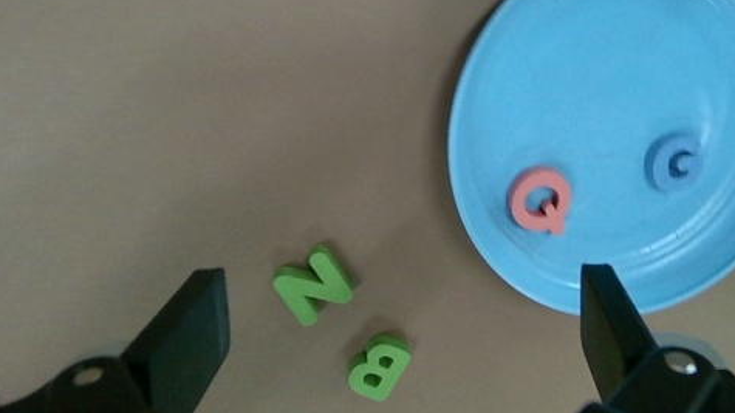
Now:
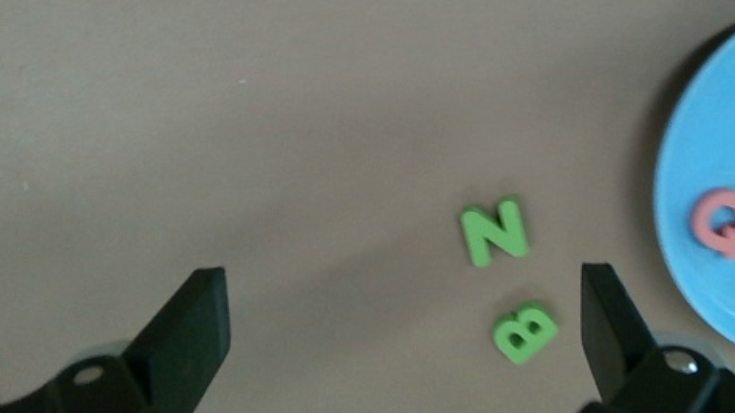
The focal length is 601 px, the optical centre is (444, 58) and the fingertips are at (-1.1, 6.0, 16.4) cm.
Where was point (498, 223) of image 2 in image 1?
[313, 278]
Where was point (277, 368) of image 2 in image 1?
out of view
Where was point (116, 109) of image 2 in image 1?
out of view
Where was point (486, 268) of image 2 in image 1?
[317, 323]
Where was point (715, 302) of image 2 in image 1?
[551, 279]
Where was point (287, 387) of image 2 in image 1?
out of view
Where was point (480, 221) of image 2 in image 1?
[294, 283]
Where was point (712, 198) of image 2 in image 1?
[524, 182]
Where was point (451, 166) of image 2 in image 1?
[246, 236]
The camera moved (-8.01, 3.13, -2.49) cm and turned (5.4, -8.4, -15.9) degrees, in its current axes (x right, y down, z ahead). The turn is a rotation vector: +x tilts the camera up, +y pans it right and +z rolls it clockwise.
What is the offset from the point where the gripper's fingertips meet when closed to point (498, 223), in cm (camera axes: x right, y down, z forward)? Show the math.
Same point in image 1: (313, 278)
Lens distortion: small
With the camera's turn undone = (313, 278) rotated by (-5.4, 8.4, 15.9) degrees = (336, 303)
Disparity in x = 336 - 498 = -162 px
Pixels from centre = 336 - 444 = -108 px
Depth = (focal length · move right - pixels from centre · move ahead) / disparity = (601 · (-8.01) - (-108) · (-2.49)) / (-162) = (-4814.01 - 268.92) / (-162) = -5082.93 / (-162) = 31.4 cm
Right of the camera = (x - centre x) · depth / focal length = (498 - 444) · 31.4 / 601 = 2.8 cm
Down from the camera = (y - centre y) · depth / focal length = (223 - 58) · 31.4 / 601 = 8.6 cm
Offset = (right, down, depth) - fingertips = (2.8, 8.6, 31.4) - (-1.1, 6.0, 16.4) = (3.9, 2.6, 15.0) cm
Is that point where the fingertips would close? no
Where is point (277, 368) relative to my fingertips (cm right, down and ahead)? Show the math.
Same point in image 1: out of view, so can't triangulate
Estimated depth ≈ 32.7 cm
Right of the camera ≈ -9.2 cm
Down from the camera ≈ 17.1 cm
Offset = (right, down, depth) - fingertips = (-9.2, 17.1, 32.7) - (-1.1, 6.0, 16.4) = (-8.1, 11.1, 16.3) cm
Is that point where the fingertips would close? no
